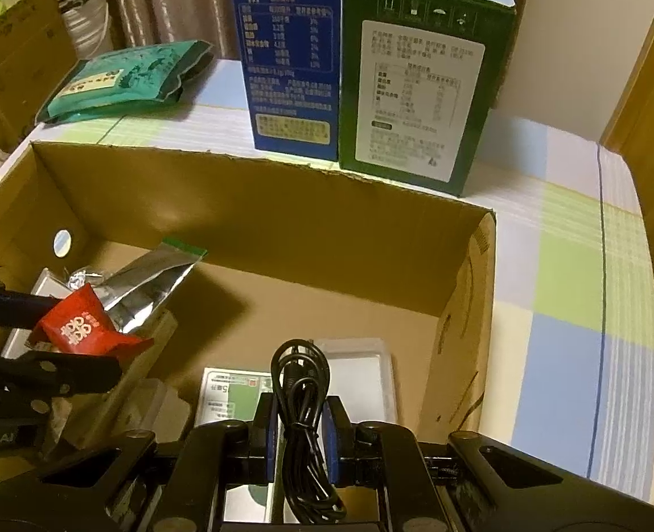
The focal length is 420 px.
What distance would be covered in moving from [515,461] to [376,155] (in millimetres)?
352

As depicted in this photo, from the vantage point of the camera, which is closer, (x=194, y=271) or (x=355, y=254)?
(x=355, y=254)

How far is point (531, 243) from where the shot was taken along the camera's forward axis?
1.233 ft

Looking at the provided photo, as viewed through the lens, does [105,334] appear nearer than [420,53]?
Yes

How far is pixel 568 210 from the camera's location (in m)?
0.40

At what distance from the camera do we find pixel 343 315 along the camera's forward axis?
1.080ft

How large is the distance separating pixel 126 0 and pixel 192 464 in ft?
5.45

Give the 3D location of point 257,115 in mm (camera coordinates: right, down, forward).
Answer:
(-66, -149, 400)

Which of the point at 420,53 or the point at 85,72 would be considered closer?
the point at 420,53

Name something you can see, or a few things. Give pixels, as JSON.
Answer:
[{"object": "floppy black cable", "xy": [300, 422]}]

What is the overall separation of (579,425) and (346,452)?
0.28 meters

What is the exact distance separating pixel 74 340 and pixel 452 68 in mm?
311

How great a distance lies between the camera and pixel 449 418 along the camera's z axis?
0.619 ft

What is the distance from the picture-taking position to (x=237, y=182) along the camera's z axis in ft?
0.86

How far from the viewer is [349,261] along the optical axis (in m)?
0.30

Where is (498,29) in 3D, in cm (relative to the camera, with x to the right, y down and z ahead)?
(12.5, -17.1, 25.6)

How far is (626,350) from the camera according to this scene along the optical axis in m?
0.31

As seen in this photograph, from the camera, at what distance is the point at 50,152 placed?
0.889 feet
